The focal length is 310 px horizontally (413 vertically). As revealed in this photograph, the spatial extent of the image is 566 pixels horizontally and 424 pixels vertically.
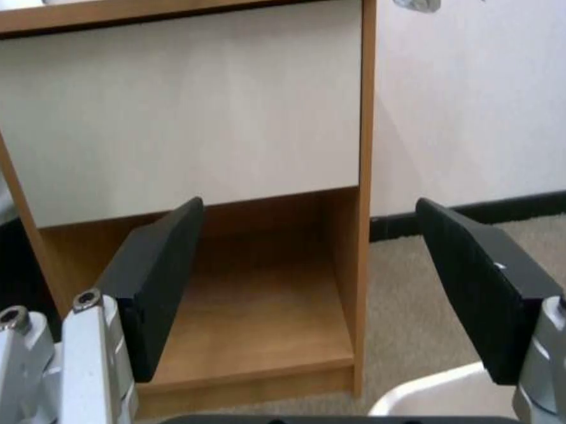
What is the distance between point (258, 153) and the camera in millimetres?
316

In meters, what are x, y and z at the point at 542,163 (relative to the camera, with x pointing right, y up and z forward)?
(0.587, 0.082, 0.698)

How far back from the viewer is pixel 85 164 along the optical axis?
12.23 inches

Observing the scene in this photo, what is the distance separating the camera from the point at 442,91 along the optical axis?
63.2cm

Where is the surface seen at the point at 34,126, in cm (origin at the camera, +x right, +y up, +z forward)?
(-24.1, 6.2, 29.4)

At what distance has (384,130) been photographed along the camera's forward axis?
65.8 centimetres

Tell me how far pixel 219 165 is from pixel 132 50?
4.33 inches

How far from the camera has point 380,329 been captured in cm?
57.1

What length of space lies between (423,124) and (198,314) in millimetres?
533

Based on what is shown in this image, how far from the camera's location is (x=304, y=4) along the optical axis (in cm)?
26.6

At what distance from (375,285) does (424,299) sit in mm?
95

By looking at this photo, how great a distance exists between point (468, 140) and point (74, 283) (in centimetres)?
75.0

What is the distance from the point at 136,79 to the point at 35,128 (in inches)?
4.36

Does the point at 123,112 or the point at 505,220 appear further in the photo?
the point at 505,220

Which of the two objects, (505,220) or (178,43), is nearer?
(178,43)

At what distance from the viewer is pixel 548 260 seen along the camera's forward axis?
0.654 metres

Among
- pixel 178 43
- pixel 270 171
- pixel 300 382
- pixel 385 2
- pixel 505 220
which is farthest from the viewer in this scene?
pixel 505 220

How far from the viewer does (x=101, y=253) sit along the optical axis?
0.453 m

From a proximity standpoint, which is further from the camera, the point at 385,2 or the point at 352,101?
the point at 385,2

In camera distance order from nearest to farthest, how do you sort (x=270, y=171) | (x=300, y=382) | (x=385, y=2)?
(x=270, y=171)
(x=300, y=382)
(x=385, y=2)

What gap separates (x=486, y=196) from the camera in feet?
2.376

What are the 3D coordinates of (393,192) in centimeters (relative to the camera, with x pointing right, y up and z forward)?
(25.3, 3.3, 71.1)

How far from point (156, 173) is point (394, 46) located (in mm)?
492
